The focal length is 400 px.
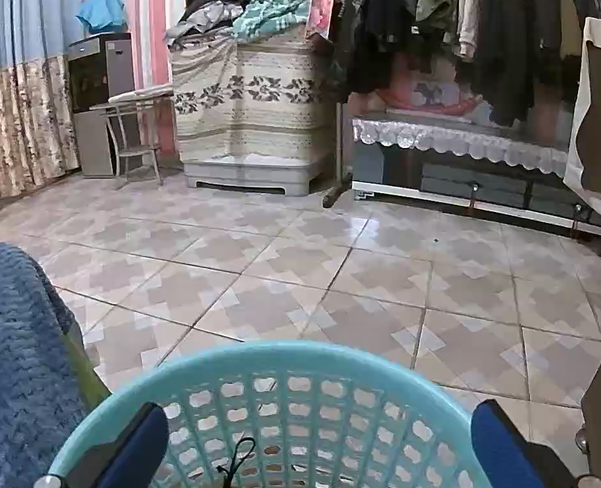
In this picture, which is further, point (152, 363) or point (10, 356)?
point (152, 363)

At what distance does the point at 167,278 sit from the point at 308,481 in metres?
1.143

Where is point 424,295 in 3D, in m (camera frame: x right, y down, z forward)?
(0.393, 0.158, 1.215)

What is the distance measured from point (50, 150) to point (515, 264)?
9.965ft

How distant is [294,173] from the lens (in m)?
1.977

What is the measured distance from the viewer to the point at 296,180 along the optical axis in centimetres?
199.5

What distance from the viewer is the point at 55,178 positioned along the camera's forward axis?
8.714ft

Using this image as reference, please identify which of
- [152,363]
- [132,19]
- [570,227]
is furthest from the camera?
[132,19]

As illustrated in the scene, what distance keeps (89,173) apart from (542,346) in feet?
9.769

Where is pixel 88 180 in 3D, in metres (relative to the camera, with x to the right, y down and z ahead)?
(-1.552, -0.500, 2.612)

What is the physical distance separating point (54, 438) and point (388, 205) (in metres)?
1.818

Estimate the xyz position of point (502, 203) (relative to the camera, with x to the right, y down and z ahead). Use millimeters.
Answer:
(955, -215, 1719)

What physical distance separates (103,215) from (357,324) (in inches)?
60.45

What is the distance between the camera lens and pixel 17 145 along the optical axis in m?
2.243

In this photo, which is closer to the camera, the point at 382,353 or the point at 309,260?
the point at 382,353

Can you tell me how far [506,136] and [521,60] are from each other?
44.6 centimetres

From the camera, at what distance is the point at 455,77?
73.36 inches

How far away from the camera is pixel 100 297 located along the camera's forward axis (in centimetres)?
123.9

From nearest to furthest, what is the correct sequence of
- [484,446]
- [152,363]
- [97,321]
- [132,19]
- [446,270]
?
[484,446]
[152,363]
[97,321]
[446,270]
[132,19]

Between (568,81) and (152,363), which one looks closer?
(152,363)

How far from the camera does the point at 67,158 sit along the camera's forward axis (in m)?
2.663

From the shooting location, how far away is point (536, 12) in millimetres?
1228

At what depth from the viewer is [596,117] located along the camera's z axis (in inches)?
45.30
